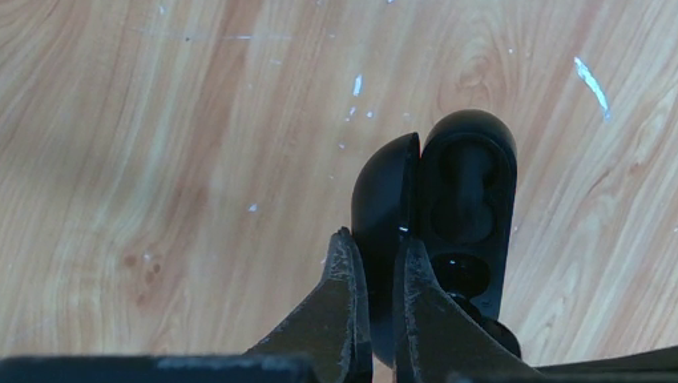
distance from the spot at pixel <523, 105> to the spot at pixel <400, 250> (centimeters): 14.8
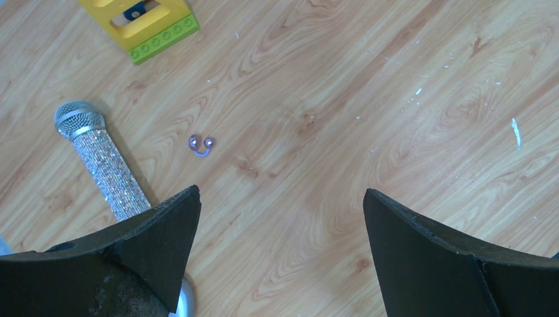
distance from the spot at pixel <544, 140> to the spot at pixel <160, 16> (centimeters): 43.5
